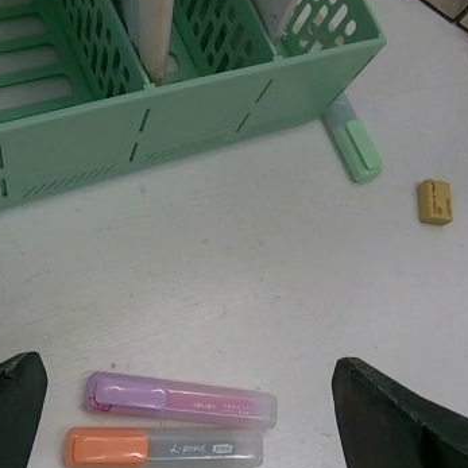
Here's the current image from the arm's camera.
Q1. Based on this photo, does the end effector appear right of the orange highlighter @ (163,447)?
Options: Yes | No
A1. Yes

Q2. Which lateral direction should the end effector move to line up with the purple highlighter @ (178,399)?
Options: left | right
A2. left

